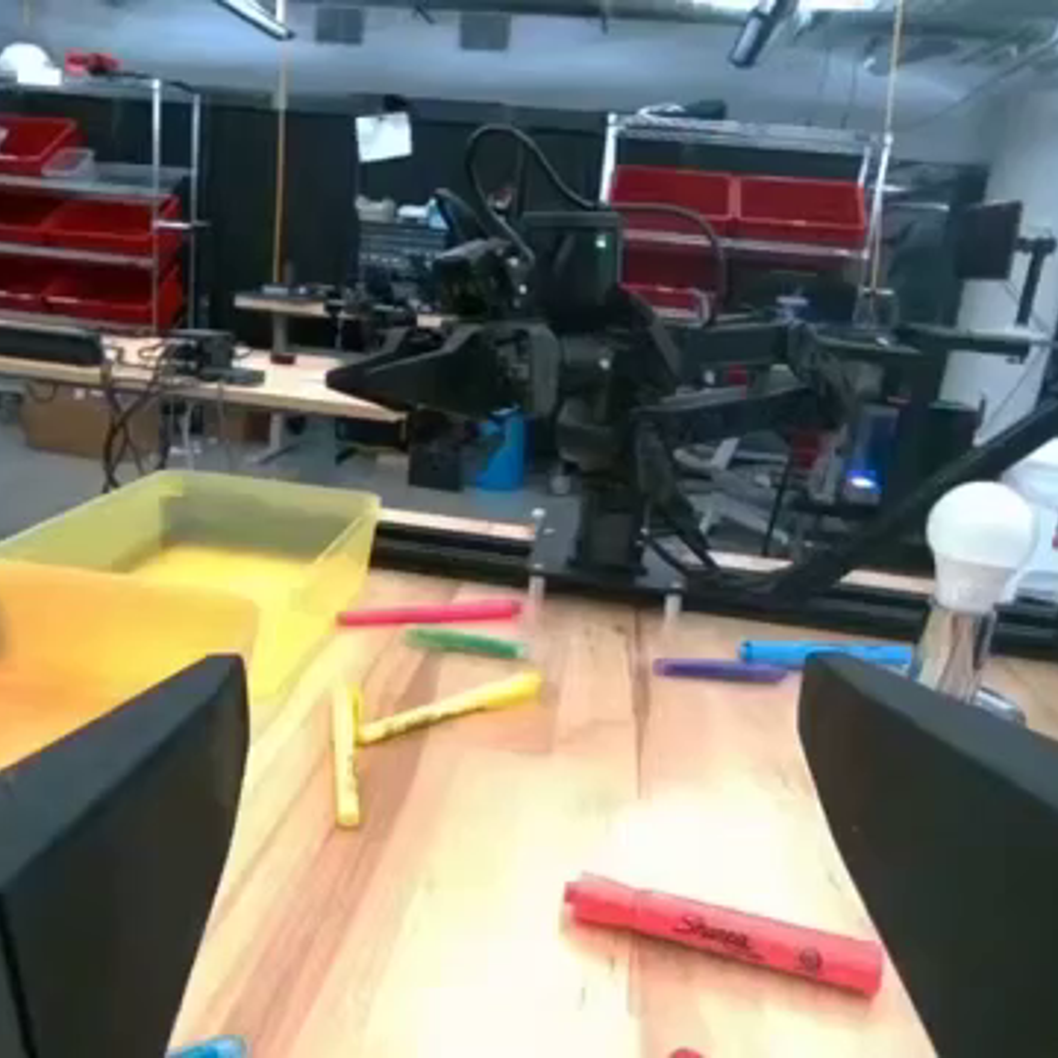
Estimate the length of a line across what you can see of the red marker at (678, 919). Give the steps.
Real span ≈ 12.2 cm
Edges: (565, 890), (881, 972)
Apparent span = √((881 - 565)² + (972 - 890)²) = 326 px
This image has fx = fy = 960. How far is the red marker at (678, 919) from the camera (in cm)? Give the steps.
Distance = focal length · real span / apparent span = 960 · 12.2 / 326 = 35.9 cm
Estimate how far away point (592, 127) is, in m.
4.753
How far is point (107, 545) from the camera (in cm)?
69.0
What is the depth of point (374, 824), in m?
0.442
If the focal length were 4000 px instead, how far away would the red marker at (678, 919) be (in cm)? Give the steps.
Distance = focal length · real span / apparent span = 4000 · 12.2 / 326 = 149.7 cm
